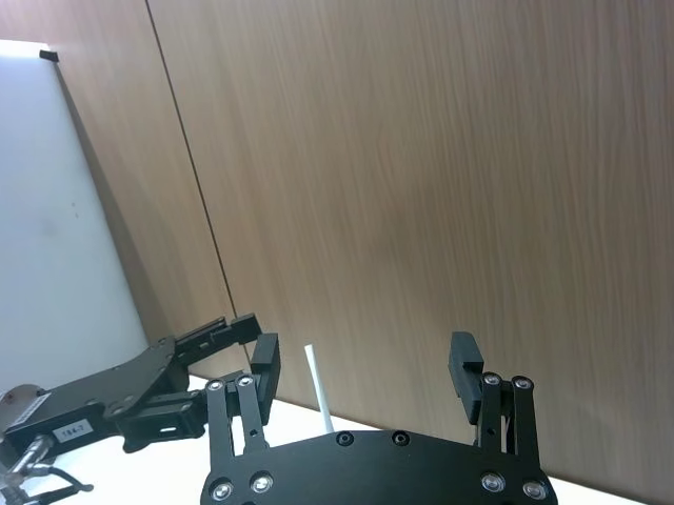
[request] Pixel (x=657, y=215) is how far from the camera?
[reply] 308 millimetres
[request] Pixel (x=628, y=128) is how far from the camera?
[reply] 302 millimetres
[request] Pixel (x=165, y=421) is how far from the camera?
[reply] 213 millimetres
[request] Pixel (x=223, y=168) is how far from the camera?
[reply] 583 millimetres
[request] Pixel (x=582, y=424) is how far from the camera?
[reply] 393 millimetres
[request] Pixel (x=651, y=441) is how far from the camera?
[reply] 360 millimetres
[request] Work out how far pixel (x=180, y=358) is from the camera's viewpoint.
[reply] 282 millimetres
